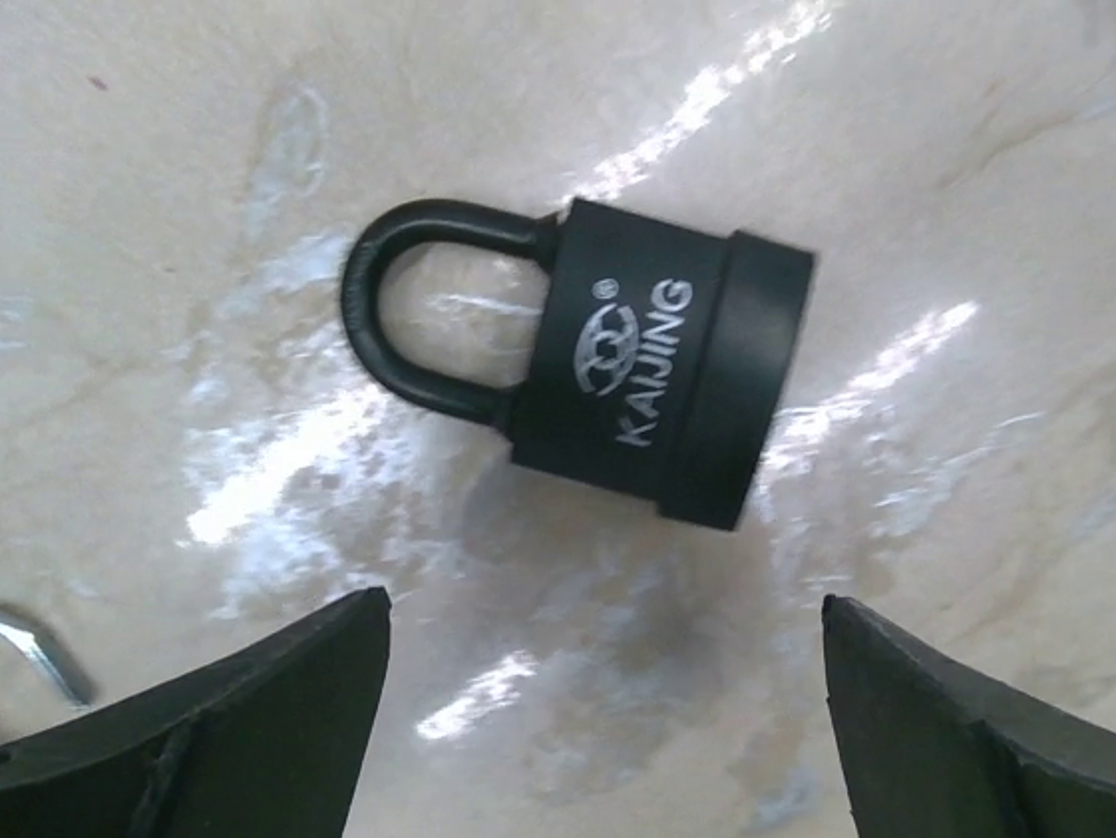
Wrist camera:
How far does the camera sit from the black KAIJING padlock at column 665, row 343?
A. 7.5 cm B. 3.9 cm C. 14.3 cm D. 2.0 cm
C
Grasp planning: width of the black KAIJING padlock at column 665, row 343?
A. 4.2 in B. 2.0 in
B
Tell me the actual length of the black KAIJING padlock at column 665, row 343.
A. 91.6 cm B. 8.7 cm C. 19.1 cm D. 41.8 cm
B
